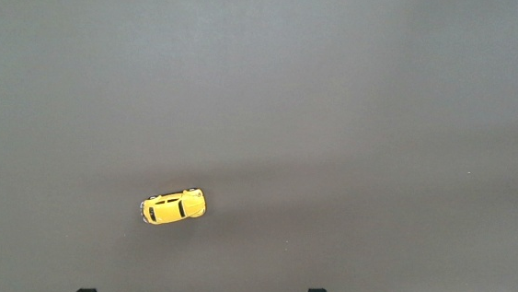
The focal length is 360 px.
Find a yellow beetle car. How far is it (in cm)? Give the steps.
Location: (169, 207)
Opposite edges: (141, 213), (205, 200)
Size in the image = √((205 − 141)² + (213 − 200)²) = 65 px
Actual size ≈ 11.1 cm
Distance = focal length × actual size / size in the image = 360 × 11.1 / 65 = 61.5 cm
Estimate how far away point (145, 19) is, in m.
0.558
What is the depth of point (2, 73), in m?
0.573
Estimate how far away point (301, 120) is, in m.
0.599
